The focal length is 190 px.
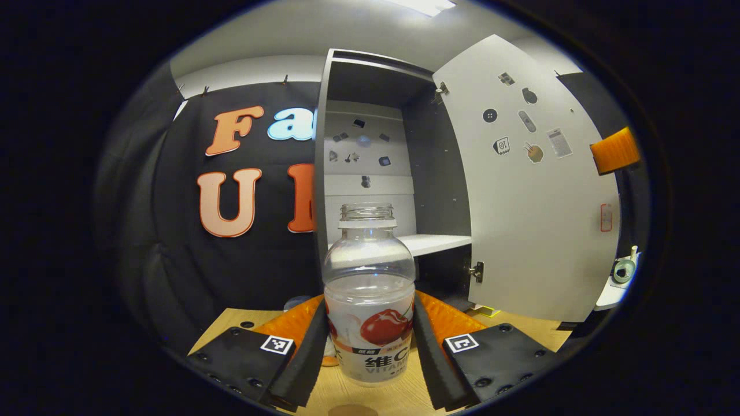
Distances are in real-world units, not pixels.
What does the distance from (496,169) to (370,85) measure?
1.743 feet

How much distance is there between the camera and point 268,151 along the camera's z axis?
2.159ft

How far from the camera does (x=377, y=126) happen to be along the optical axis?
2.166 ft

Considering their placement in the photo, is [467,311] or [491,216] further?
[467,311]

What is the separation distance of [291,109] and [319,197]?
29.83 inches

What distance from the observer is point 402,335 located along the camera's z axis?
0.093 metres

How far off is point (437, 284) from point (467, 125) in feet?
1.749

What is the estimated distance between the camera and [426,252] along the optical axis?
32.9 centimetres

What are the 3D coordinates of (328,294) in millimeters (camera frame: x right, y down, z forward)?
(-25, 62, 104)

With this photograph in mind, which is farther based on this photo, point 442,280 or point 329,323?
point 442,280

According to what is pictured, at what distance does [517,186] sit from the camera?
0.890 feet

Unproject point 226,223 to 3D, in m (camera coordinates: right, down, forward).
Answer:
(-0.564, 0.067, 0.576)

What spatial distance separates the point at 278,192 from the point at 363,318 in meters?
0.670

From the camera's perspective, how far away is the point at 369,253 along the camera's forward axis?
0.338ft

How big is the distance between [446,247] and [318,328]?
0.322m

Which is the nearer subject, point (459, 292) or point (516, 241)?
point (516, 241)

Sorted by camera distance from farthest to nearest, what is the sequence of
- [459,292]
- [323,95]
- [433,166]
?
1. [433,166]
2. [459,292]
3. [323,95]

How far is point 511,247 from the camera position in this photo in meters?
0.283

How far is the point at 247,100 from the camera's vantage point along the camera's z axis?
26.33 inches

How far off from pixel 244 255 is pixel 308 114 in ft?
2.537

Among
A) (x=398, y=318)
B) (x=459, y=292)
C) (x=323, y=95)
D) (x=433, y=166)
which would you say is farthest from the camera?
(x=433, y=166)

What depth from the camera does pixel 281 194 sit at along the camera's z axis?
0.649 m

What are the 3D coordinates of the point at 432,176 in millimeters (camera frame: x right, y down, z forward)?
(204, -116, 546)
